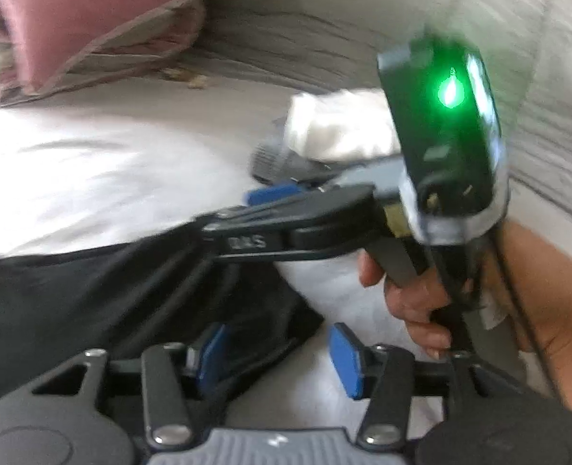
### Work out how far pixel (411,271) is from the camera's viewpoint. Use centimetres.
16.6 centimetres.

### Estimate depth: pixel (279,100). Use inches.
20.7 inches.

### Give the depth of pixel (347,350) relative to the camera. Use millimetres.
111 millimetres.

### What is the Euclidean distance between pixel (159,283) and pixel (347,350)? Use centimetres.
12.9 centimetres.

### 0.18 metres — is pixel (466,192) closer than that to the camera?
Yes.

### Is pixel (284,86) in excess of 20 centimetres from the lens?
Yes.

